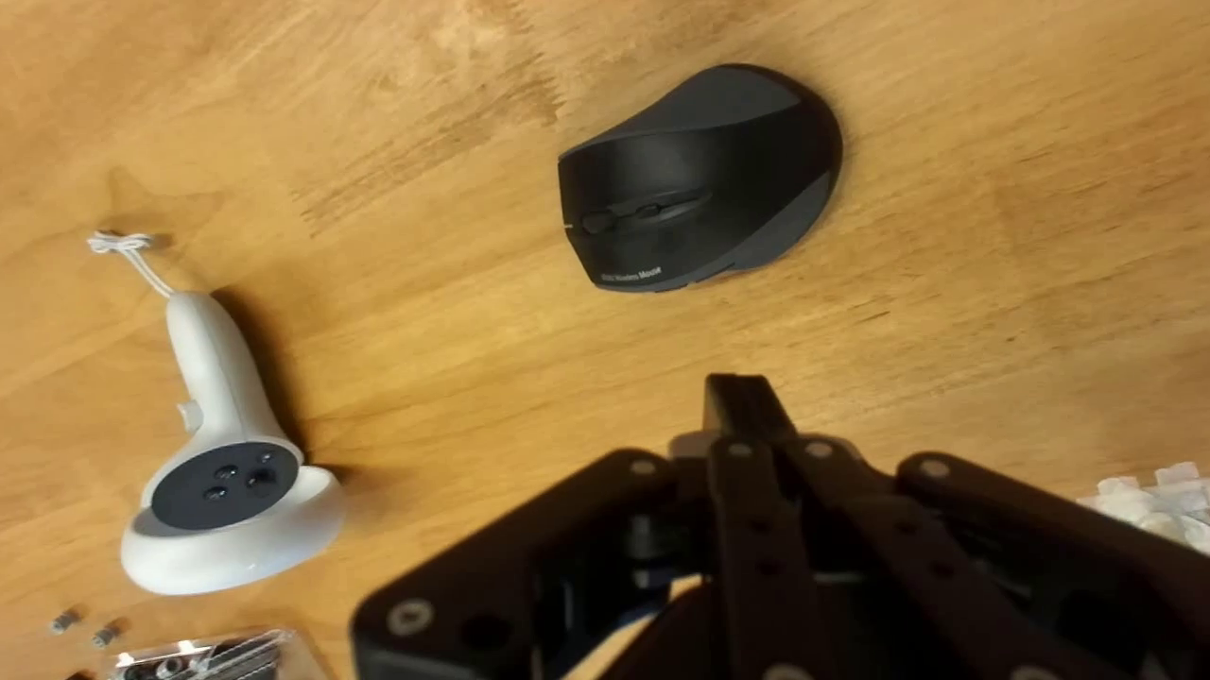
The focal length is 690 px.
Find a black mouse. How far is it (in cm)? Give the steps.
Location: (718, 179)
Opposite edges: (579, 260), (830, 109)
Size in pixels = √((830 - 579)² + (260 - 109)²) = 293 px
Real size ≈ 10.3 cm
Distance from the camera = focal length · real size / size in pixels = 690 · 10.3 / 293 = 24.3 cm
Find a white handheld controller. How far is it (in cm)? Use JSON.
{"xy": [228, 424], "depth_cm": 32.6}
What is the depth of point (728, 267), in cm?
24.9
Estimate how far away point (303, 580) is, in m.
0.41
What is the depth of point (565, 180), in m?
0.26
